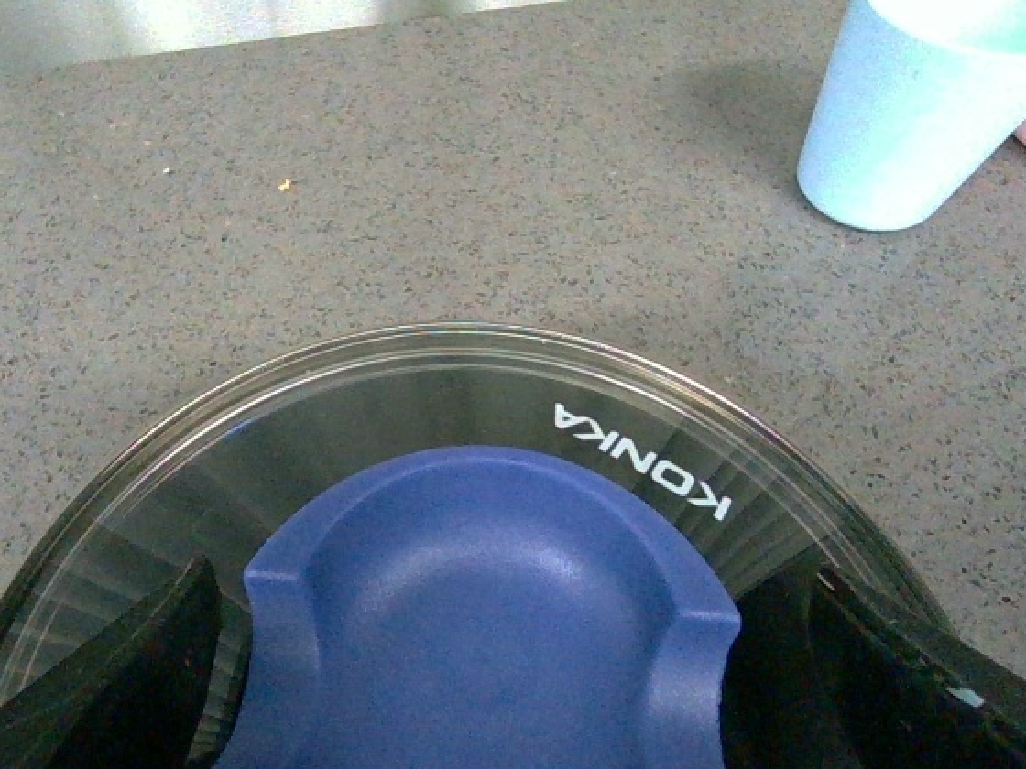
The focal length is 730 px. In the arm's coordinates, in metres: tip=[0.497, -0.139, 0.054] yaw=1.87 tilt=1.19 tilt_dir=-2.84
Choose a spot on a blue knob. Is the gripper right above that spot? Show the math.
Blue knob: pixel (477, 718)
Going straight down, the gripper lands at: (502, 589)
Gap right in the image ≈ -0.004 m
Gap up in the image ≈ -0.021 m
Image right, in the arm's axes = (cos(yaw), sin(yaw)) = (cos(1.87), sin(1.87)) = (-0.295, 0.956)
Image up, in the arm's axes = (-sin(yaw), cos(yaw)) = (-0.956, -0.295)
Move = gap right * image right + gap up * image up = -0.004 * (-0.295, 0.956) + (-0.021) * (-0.956, -0.295) = (0.021, 0.002) m
New position = tip + move = (0.497, -0.139) + (0.021, 0.002) = (0.518, -0.137) m
Distance to move = sqrt(0.021^2 + 0.002^2) = 0.021 m
Lined up (within 0.02 m)? 0.021 >= 0.02, so no
